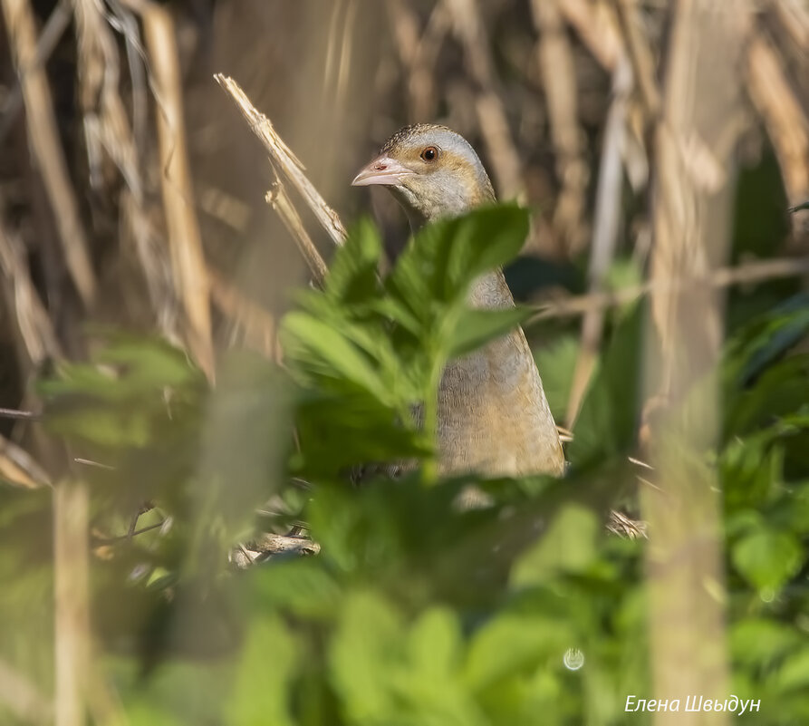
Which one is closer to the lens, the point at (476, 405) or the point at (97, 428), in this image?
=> The point at (97, 428)
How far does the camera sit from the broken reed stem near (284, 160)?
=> 582 mm
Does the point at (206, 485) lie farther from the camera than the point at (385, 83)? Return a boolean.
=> False
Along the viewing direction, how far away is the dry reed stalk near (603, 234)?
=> 814 mm
